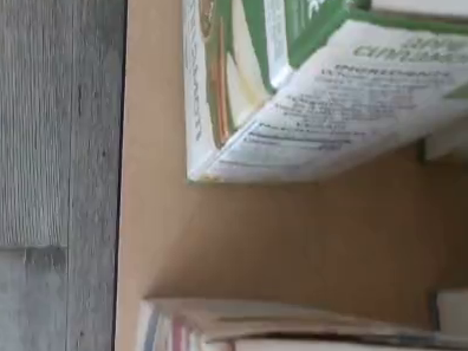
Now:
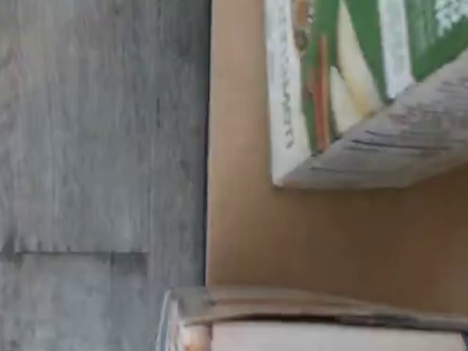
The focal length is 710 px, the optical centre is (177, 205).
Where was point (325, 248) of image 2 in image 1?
[242, 245]
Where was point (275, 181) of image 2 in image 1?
[189, 175]
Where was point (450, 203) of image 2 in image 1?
[371, 199]
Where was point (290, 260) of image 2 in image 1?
[205, 257]
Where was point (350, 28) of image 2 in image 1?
[241, 12]
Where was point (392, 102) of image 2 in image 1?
[277, 92]
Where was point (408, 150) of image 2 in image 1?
[309, 144]
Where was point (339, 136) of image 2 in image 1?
[236, 128]
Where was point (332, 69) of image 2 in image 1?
[228, 55]
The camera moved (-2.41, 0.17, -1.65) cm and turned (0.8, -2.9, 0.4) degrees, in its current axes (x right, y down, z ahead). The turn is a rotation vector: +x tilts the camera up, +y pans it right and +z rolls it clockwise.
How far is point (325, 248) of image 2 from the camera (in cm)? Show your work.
In image 1: (242, 245)
Lens distortion: small
Without the rotation = (242, 245) rotated by (-0.8, 2.9, -0.4) degrees = (279, 255)
Disparity in x = 279 - 325 = -46 px
Pixels from centre = 279 - 177 = 102 px
Depth = (focal length * move right - pixels from centre * move ahead) / disparity = (710 * (-2.41) - 102 * (-1.65)) / (-46) = (-1711.1 - (-168.3)) / (-46) = -1542.8 / (-46) = 33.5 cm
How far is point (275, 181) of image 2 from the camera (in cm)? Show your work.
In image 1: (189, 175)
Lens distortion: small
Without the rotation = (189, 175) rotated by (-0.8, 2.9, -0.4) degrees = (225, 185)
Disparity in x = 225 - 275 = -50 px
Pixels from centre = 225 - 177 = 48 px
Depth = (focal length * move right - pixels from centre * move ahead) / disparity = (710 * (-2.41) - 48 * (-1.65)) / (-50) = (-1711.1 - (-79.2)) / (-50) = -1631.9 / (-50) = 32.6 cm
